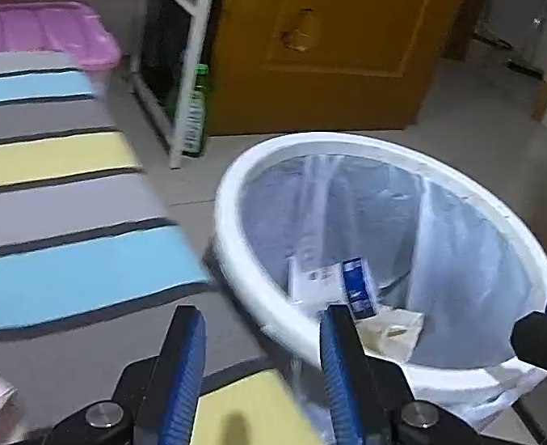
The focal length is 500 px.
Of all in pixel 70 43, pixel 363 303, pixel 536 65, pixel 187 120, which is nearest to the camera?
pixel 363 303

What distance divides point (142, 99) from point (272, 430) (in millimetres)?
1296

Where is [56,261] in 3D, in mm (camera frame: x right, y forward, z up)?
(-109, 232, -21)

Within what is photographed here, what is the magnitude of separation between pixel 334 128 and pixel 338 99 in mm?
107

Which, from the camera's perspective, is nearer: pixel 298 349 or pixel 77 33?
pixel 298 349

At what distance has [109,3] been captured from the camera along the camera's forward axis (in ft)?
4.020

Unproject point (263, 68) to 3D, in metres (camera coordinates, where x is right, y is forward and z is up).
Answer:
(-0.025, 1.268, 0.405)

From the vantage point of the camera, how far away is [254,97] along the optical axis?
131.6 cm

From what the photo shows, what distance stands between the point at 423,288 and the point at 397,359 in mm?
67

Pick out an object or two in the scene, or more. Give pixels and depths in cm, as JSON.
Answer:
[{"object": "striped table", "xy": [46, 190], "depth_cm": 26.9}, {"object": "bin", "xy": [241, 190], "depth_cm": 31.6}]

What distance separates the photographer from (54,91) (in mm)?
358

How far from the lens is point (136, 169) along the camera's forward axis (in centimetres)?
31.1

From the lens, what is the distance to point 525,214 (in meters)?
1.519

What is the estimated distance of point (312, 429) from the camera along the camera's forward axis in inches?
7.93

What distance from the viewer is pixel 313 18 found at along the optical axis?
4.064ft

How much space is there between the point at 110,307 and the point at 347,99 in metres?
1.373

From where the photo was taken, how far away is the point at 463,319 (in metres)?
0.376

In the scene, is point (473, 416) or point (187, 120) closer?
point (473, 416)
